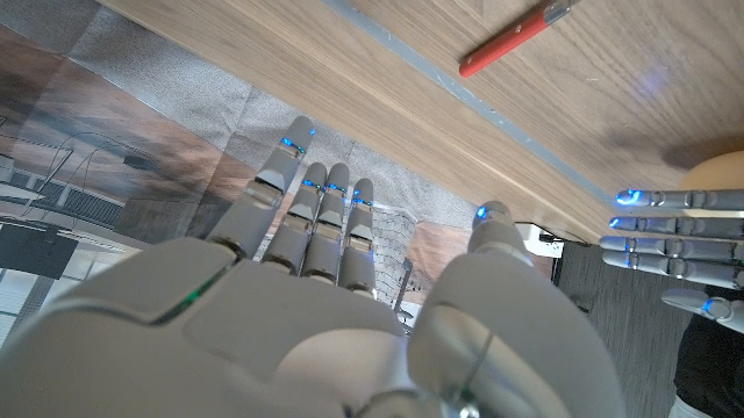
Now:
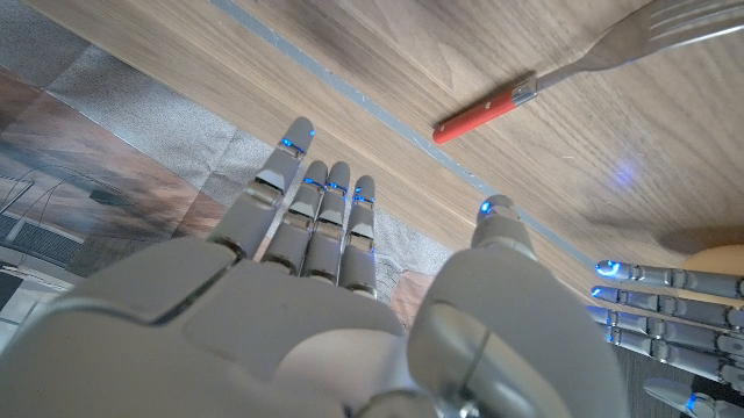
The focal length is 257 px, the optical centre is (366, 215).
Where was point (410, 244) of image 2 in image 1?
[425, 196]
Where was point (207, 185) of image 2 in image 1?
[229, 146]
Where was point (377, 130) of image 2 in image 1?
[400, 72]
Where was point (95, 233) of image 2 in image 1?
[134, 197]
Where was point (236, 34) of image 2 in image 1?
out of view
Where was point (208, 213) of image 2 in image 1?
[234, 172]
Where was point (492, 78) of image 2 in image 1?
[523, 1]
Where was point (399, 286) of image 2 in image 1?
[415, 236]
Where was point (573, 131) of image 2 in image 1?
[600, 50]
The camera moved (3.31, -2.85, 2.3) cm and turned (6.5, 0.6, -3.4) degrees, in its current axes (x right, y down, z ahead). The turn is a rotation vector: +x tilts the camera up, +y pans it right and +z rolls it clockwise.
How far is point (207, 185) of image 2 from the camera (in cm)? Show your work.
Match in image 1: (229, 146)
Lens distortion: small
With the camera's turn undone = (229, 146) rotated by (-6.5, -0.6, 3.4) degrees = (232, 168)
Parallax in x = 232 − 207 = 25 px
Pixels from centre = 232 − 366 = -134 px
Depth = (focal length × move right − pixels from centre × move ahead) / parallax = (257 × 3.31 − (-134) × 2.3) / 25 = (850.67 − (-308.2)) / 25 = 1158.87 / 25 = 46.4 cm
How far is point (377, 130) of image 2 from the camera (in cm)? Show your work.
Match in image 1: (400, 72)
Lens distortion: small, but non-square pixels can throw off triangulation
Depth by eye ≈ 30.2 cm
